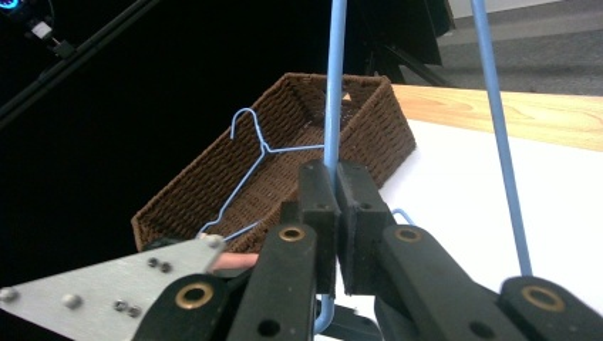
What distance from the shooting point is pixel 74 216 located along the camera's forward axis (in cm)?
104.8

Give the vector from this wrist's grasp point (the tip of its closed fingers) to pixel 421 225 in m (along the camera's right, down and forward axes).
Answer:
(0.132, 0.058, 0.247)

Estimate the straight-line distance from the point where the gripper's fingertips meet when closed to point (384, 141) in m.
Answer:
0.314

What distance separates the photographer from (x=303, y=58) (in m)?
1.311

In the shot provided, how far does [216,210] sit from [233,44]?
77.4 cm

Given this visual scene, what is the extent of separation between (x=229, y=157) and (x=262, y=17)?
80.8 centimetres

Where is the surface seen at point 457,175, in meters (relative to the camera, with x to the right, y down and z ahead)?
(0.191, 0.007, 0.376)

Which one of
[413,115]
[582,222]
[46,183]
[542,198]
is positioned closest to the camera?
[582,222]

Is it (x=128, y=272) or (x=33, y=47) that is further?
(x=33, y=47)

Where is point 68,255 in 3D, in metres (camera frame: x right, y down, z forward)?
(-0.813, 0.299, 1.074)

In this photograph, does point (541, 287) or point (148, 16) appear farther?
point (148, 16)

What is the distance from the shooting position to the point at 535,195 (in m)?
0.312

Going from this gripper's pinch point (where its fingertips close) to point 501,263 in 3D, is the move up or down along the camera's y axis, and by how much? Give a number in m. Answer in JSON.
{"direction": "down", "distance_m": 0.082}

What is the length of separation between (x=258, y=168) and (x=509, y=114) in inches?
16.65

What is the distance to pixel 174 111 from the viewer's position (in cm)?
110.2

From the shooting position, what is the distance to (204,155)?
21.40 inches

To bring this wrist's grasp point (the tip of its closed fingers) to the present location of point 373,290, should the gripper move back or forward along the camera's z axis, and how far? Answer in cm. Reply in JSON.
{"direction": "back", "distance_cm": 3.3}

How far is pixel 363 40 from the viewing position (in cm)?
143.7

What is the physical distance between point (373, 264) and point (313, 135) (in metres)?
0.535

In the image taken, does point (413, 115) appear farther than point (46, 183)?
No

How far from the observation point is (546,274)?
10.41 inches

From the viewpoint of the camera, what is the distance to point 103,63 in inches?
37.35

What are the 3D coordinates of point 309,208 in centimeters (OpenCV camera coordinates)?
(0.2, 1.0, 7.9)

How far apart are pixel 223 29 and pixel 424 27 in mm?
837

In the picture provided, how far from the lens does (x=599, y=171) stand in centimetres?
29.4

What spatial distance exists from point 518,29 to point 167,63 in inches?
60.57

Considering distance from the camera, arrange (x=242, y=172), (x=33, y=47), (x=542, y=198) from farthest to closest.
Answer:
(x=33, y=47), (x=242, y=172), (x=542, y=198)
